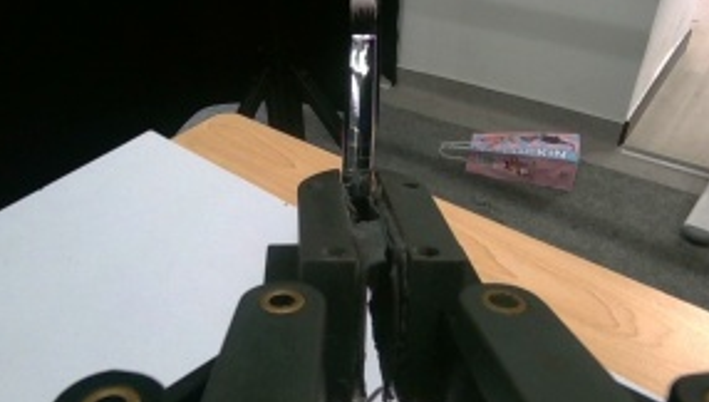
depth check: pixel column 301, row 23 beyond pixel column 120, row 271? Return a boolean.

true

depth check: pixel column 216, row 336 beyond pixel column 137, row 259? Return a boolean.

false

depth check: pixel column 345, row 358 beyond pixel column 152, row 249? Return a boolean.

false

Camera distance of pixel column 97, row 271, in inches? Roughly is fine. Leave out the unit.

15

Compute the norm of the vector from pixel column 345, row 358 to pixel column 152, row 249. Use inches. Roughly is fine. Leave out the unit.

14

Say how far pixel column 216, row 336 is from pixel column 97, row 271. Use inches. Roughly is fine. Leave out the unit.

5

